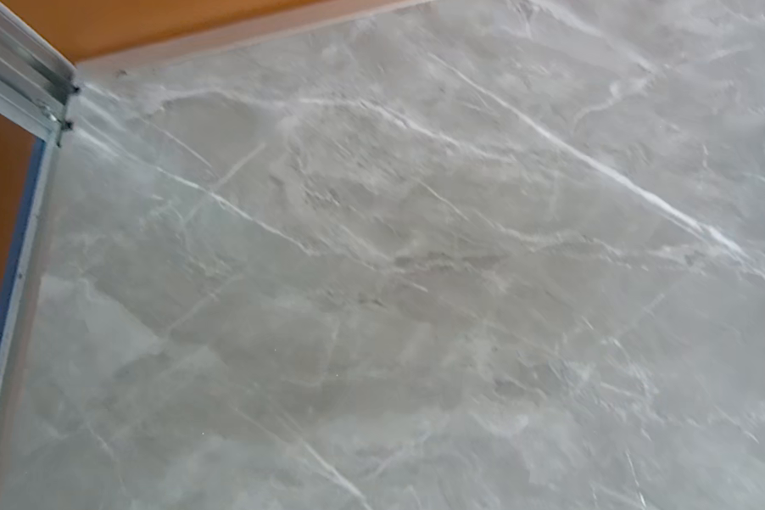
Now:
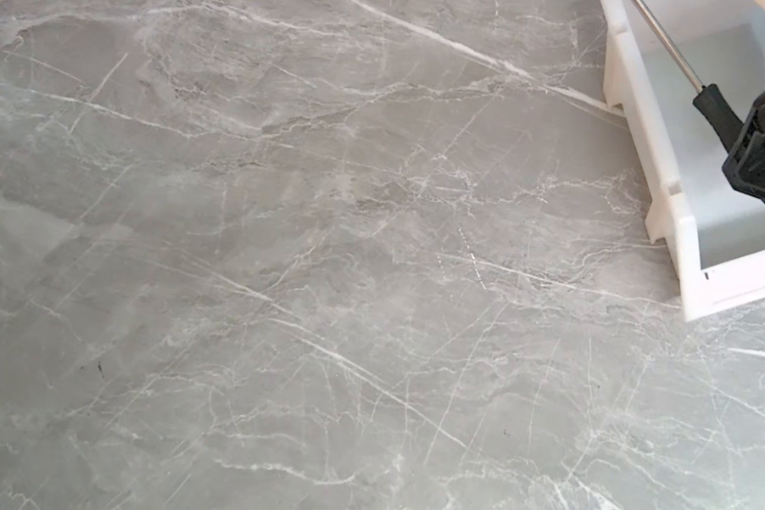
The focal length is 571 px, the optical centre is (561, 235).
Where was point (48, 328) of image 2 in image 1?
[95, 467]
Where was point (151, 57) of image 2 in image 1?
[289, 151]
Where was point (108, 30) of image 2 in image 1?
[252, 115]
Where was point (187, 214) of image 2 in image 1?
[286, 351]
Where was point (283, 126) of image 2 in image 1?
[420, 261]
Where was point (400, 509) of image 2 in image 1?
out of view
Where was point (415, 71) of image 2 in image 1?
[591, 220]
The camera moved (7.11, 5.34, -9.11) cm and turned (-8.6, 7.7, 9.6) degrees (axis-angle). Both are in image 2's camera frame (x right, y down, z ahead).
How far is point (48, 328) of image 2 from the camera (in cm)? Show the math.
In image 1: (95, 467)
Lens distortion: small, but non-square pixels can throw off triangulation
Depth ≈ 36.3 cm
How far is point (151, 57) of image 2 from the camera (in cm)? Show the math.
In image 1: (289, 151)
Lens distortion: small, but non-square pixels can throw off triangulation
Depth ≈ 41.1 cm
